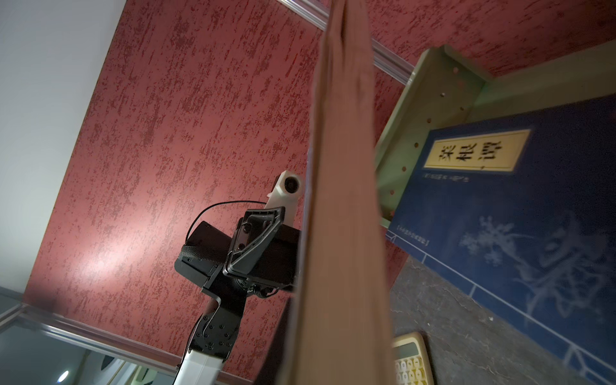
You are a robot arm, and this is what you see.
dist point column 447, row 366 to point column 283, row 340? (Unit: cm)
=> 53.5
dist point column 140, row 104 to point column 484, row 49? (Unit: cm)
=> 78.9
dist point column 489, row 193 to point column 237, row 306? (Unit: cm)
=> 31.7
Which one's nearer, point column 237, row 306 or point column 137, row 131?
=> point column 237, row 306
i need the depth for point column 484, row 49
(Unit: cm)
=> 42.5
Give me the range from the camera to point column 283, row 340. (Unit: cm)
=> 6.9
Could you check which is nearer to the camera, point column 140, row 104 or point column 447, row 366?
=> point column 447, row 366
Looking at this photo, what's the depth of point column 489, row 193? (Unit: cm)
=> 16.1
